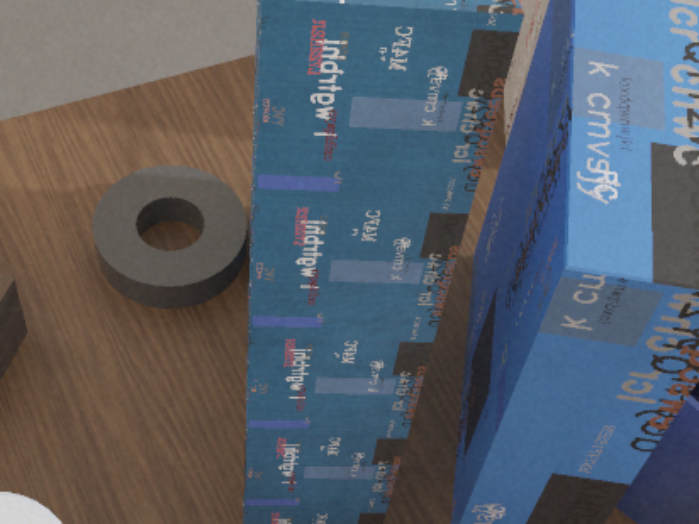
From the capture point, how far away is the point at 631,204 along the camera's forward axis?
0.36 metres

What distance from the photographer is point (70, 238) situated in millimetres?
594

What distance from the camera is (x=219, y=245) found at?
0.58 meters

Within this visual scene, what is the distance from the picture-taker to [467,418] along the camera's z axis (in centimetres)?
52.4

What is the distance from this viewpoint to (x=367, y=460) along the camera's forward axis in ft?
1.43

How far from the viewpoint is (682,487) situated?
0.49m

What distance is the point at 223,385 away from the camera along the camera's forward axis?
1.819ft

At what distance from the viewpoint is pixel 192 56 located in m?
1.54
